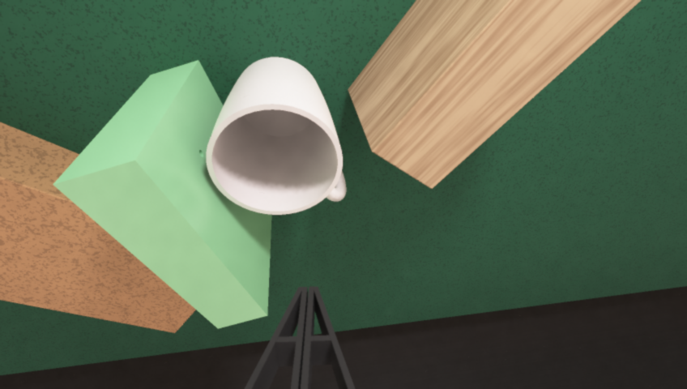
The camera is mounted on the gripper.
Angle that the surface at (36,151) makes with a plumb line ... 0 deg
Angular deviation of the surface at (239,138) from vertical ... 4 deg
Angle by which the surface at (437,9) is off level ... 90 deg
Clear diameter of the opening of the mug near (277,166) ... 7.6 centimeters
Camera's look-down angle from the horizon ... 49 deg
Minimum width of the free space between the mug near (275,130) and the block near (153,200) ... 0.5 centimeters
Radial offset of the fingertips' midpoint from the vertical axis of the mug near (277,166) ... 1.6 centimeters
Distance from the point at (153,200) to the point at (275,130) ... 14.6 centimeters
